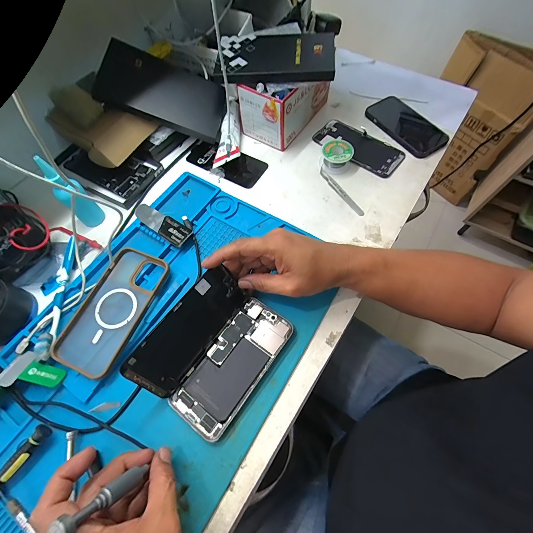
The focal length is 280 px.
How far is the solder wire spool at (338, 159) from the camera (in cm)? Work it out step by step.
Edges: (338, 139), (338, 174)
Real size across the view ≈ 6.2 cm
Size in pixels = 174 − 139 = 35 px
Distance = focal length × real size ÷ size in pixels = 280 × 6.2 ÷ 35 = 49.6 cm
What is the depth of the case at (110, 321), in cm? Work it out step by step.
Edges: (147, 254), (73, 370)
Real size across the view ≈ 18.4 cm
Size in pixels = √((147 − 73)² + (370 − 254)²) = 138 px
Distance = focal length × real size ÷ size in pixels = 280 × 18.4 ÷ 138 = 37.3 cm
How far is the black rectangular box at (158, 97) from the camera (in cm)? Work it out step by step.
Edges: (99, 67), (223, 117)
Real size across the view ≈ 22.7 cm
Size in pixels = √((223 − 99)² + (117 − 67)²) = 134 px
Distance = focal length × real size ÷ size in pixels = 280 × 22.7 ÷ 134 = 47.4 cm
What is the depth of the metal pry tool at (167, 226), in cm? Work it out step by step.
Edges: (138, 206), (187, 240)
Real size across the view ≈ 9.3 cm
Size in pixels = √((187 − 138)² + (240 − 206)²) = 60 px
Distance = focal length × real size ÷ size in pixels = 280 × 9.3 ÷ 60 = 43.4 cm
